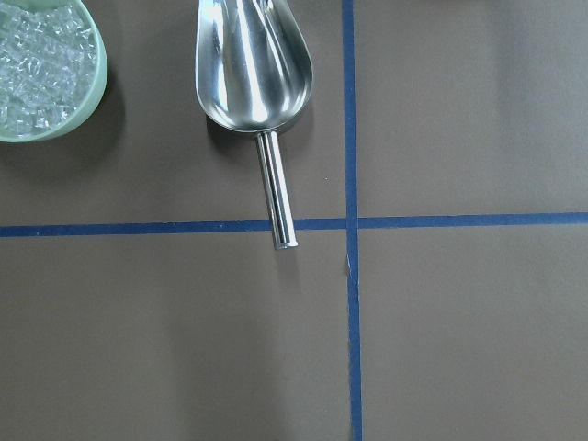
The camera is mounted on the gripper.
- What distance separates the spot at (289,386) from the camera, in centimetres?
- 38.3 centimetres.
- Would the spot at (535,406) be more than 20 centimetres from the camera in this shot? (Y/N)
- Y.
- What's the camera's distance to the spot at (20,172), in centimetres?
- 38.9 centimetres.
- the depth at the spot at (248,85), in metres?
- 0.362 metres.
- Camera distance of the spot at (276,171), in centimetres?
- 33.6 centimetres.
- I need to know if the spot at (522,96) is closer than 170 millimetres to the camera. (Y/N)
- N.
